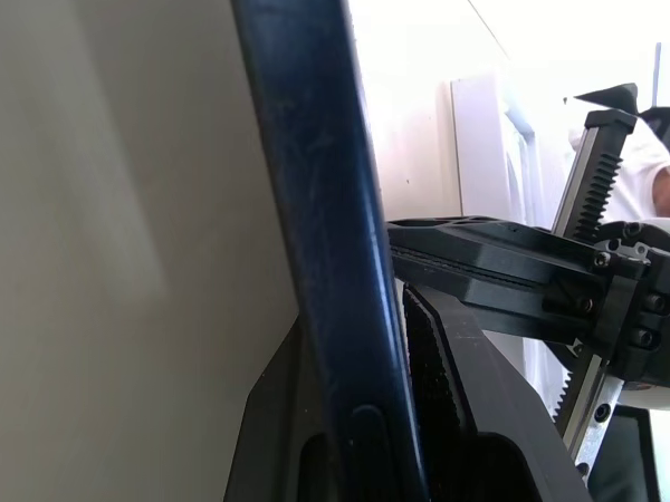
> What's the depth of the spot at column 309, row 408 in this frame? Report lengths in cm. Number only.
6.3
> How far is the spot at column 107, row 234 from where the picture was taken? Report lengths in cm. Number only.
8.3
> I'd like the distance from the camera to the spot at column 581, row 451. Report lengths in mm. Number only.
125
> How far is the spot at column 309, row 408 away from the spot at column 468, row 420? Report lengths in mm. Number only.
22
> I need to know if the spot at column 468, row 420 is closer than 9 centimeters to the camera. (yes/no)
yes
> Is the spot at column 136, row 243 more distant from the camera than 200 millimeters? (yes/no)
no
